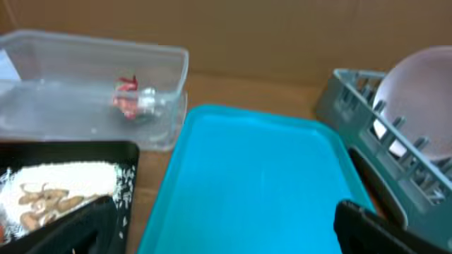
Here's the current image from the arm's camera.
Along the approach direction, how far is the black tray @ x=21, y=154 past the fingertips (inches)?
7.3 in.
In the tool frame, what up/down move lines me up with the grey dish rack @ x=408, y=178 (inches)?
Down: 5.2 in.
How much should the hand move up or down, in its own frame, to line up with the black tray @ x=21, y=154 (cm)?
Down: 9.4 cm.
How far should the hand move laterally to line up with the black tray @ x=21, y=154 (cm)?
Left: 27.4 cm.
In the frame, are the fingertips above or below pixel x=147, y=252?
Above.
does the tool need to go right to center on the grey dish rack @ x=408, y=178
Yes.
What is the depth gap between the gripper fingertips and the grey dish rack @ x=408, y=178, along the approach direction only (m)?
0.183 m.
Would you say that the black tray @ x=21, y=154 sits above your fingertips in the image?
Yes.
